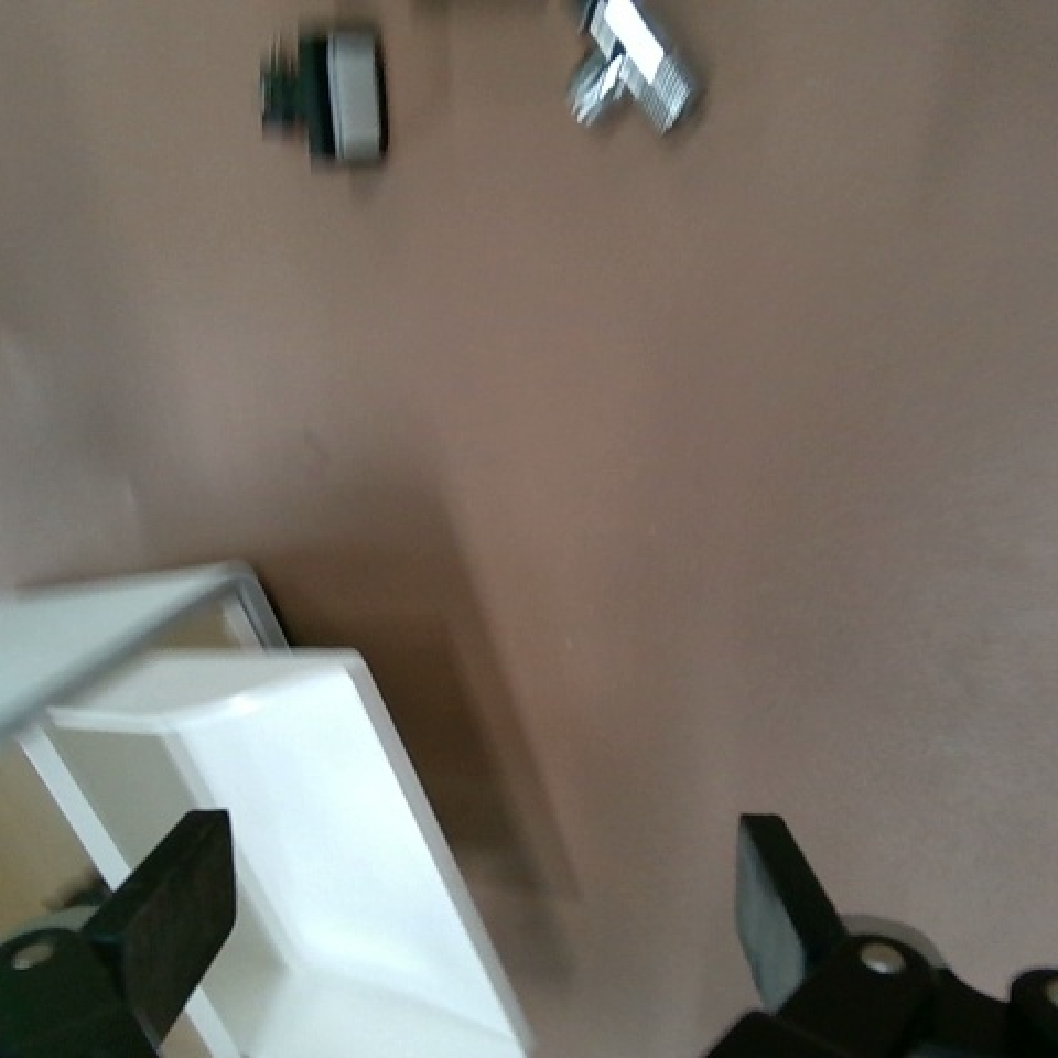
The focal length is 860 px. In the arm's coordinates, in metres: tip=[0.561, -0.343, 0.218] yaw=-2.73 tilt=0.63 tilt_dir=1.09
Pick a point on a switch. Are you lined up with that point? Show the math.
Switch: at (338, 95)
Spot straight below the gripper: (787, 471)
Offset right in the image: about -0.188 m
Offset up in the image: about 0.137 m
Image right, in the arm's axes = (cos(yaw), sin(yaw)) = (cos(-2.73), sin(-2.73)) = (-0.916, -0.400)
Image up, in the arm's axes = (-sin(yaw), cos(yaw)) = (0.400, -0.916)
Move = offset right * image right + offset up * image up = -0.188 * (-0.916, -0.400) + 0.137 * (0.400, -0.916) = (0.227, -0.050) m
Target = tip + move = (0.561, -0.343) + (0.227, -0.050) = (0.788, -0.393) m
Distance to move = sqrt(0.227^2 + (-0.050)^2) = 0.232 m
Lined up (within 0.02 m)? 0.232 >= 0.02, so no
